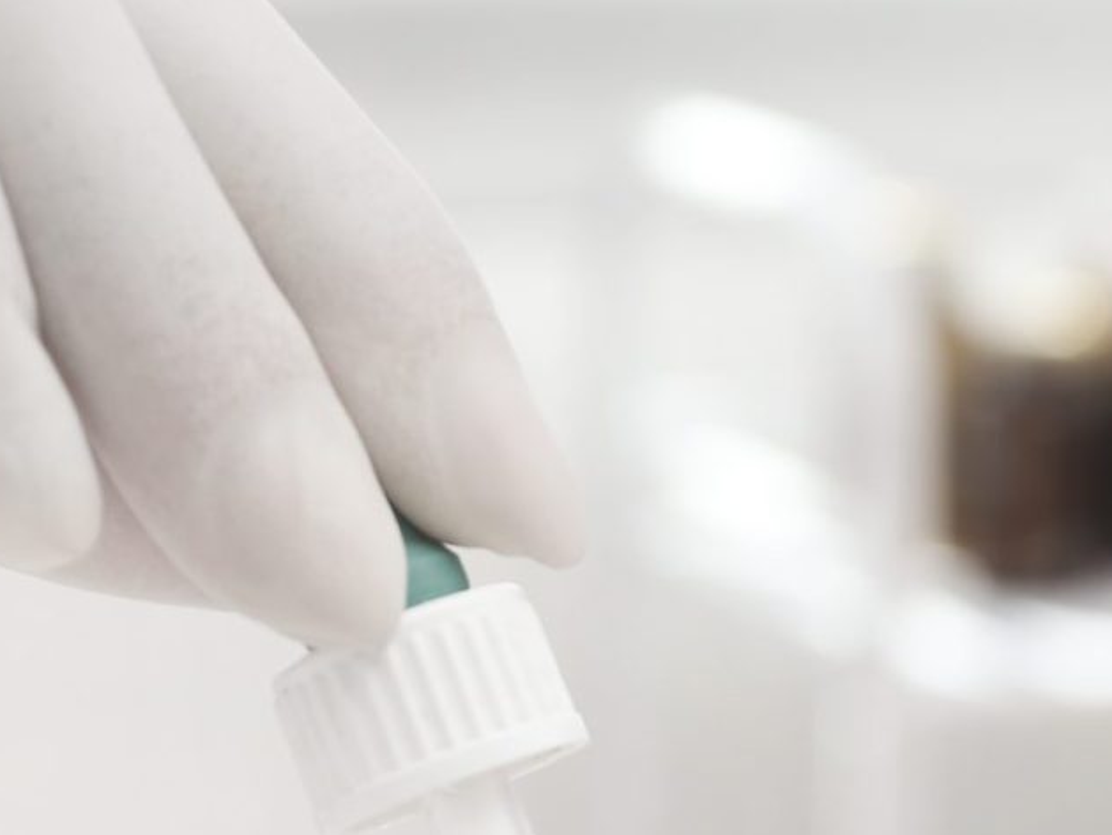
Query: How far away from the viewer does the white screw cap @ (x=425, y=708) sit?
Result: Roughly 31.2 cm from the viewpoint.
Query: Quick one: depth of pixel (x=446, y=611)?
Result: Maybe 31.2 cm.
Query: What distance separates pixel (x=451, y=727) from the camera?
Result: That's 31.2 cm.
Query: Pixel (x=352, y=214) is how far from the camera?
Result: The depth is 33.8 cm.
